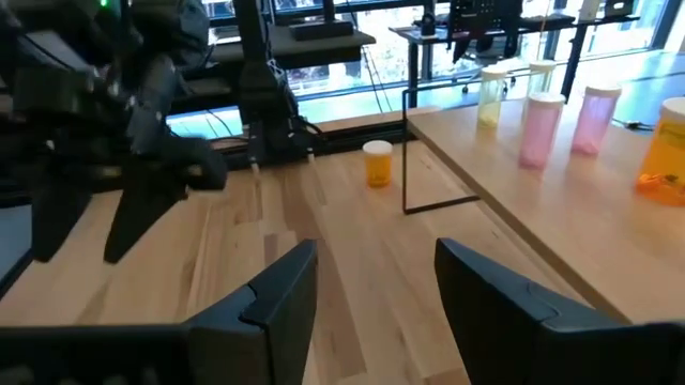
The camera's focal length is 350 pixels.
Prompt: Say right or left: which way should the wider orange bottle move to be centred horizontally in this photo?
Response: left

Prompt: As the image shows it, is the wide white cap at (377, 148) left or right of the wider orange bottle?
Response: left

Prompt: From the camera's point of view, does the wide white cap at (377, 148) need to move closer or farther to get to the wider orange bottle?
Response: closer

